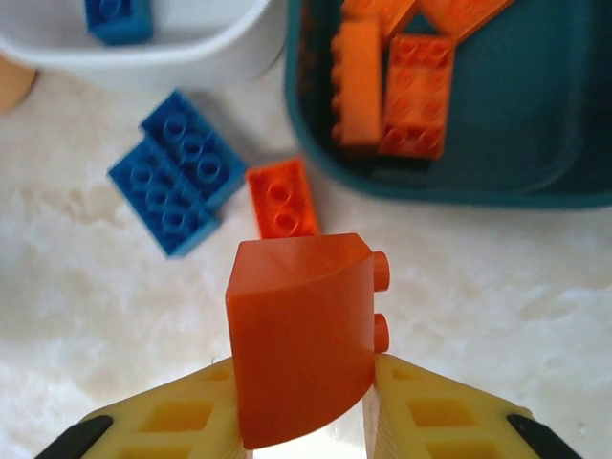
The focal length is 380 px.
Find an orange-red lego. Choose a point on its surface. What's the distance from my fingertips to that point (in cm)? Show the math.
Where the fingertips would meet: at (308, 375), depth: about 9.3 cm
Orange-red lego: at (300, 294), depth: about 6.6 cm
Forward = object depth - fingertip depth = 6.6 - 9.3 = -2.7 cm
Right of the fingertips: about -0.2 cm
Down from the fingertips: about -2.5 cm
Total distance = sqrt(forward^2 + right^2 + down^2) = sqrt((-2.7)^2 + (-0.2)^2 + (-2.5)^2) = 3.7 cm
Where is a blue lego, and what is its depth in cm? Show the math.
Position in the image: (118, 21)
Opposite edges: (87, 22), (152, 22)
Size in pixels = 152 - 87 = 65 px
True size: about 3.6 cm
Depth = focal length * true size / size in pixels = 380 * 3.6 / 65 = 21.0 cm
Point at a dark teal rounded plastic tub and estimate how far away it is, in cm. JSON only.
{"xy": [530, 134], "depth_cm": 20.5}
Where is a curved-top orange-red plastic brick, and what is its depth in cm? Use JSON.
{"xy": [457, 18], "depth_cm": 20.1}
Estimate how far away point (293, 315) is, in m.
0.066
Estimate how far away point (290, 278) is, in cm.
6.9
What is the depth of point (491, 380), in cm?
20.4
